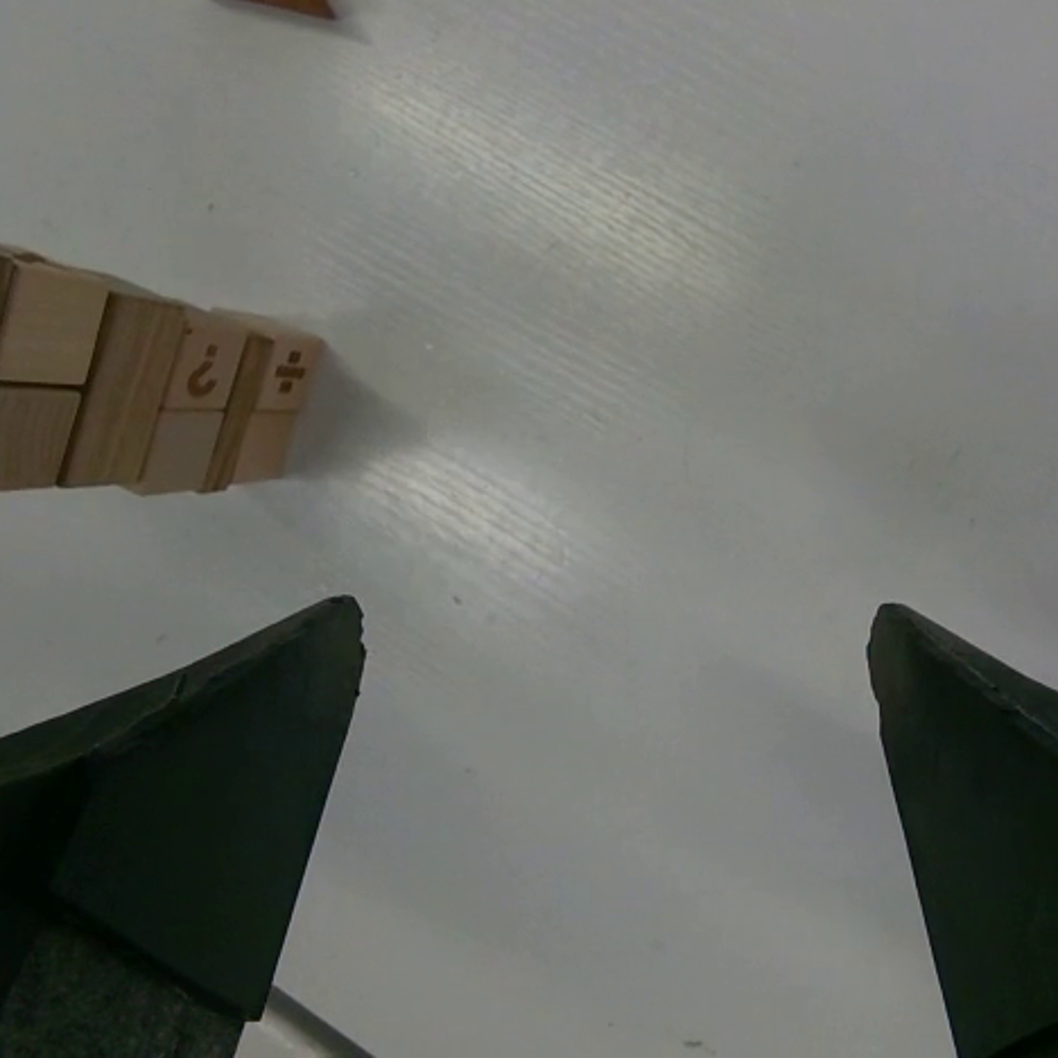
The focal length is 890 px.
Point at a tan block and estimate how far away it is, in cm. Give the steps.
Pixel: (25, 423)
Edges: (2, 490), (30, 387)
Size in pixels = sqrt((30 - 2)^2 + (490 - 387)^2) = 107 px
True size: about 2.9 cm
Depth = focal length * true size / size in pixels = 890 * 2.9 / 107 = 24.1 cm
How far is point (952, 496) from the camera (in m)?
0.30
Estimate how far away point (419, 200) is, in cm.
33.1
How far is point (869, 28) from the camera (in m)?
0.29
